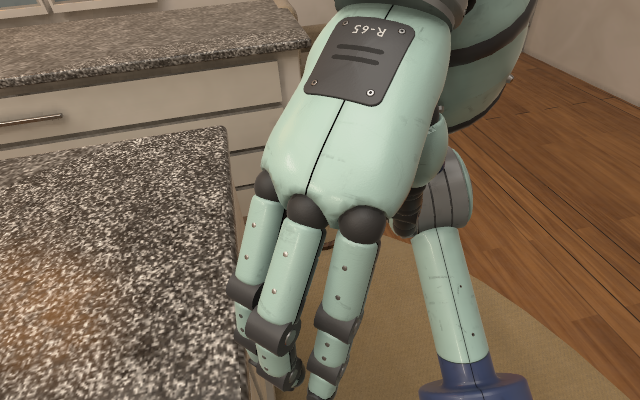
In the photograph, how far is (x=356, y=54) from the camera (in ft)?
0.467

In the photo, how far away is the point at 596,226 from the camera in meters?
1.926

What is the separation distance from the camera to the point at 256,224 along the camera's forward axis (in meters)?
0.146

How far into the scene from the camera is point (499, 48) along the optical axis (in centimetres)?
20.7

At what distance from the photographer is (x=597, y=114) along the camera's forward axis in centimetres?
282.5

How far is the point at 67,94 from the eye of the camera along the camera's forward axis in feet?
4.702

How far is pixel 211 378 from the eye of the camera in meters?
0.500

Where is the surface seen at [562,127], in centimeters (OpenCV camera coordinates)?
(179.3, -53.6, 270.6)

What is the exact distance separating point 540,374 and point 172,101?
5.903 feet

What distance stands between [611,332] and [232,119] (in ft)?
5.967

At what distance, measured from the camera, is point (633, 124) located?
8.807 ft

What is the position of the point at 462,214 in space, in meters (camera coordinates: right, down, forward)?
(0.149, 0.015, 0.382)

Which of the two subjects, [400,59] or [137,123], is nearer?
[400,59]

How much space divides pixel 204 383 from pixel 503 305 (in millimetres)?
1464

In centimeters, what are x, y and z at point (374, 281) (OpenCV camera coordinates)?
(25.6, 38.3, 172.2)

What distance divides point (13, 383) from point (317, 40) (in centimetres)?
63.9

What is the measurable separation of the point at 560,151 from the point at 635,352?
1459mm

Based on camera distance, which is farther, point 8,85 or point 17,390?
point 8,85

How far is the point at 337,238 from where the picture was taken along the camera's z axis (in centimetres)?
13.4

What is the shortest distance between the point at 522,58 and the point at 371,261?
4467mm

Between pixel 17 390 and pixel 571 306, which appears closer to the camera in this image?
pixel 17 390

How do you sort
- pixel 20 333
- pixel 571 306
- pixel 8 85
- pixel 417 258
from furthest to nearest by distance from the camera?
pixel 571 306
pixel 8 85
pixel 20 333
pixel 417 258

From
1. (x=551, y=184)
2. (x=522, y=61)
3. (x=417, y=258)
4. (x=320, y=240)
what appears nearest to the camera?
(x=320, y=240)
